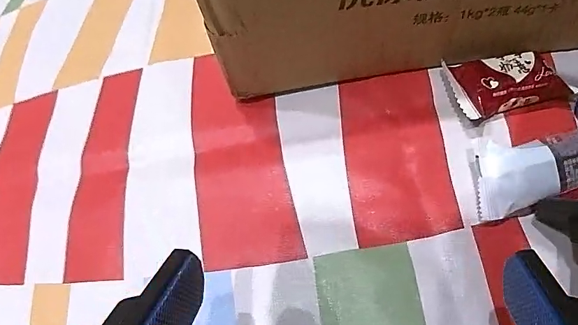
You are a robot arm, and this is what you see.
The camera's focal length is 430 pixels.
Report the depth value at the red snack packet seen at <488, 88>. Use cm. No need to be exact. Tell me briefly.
Along the camera's viewing axis, the red snack packet seen at <488, 88> is 18 cm out.
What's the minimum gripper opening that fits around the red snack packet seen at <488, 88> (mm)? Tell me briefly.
Measured across, the red snack packet seen at <488, 88> comes to 24 mm.
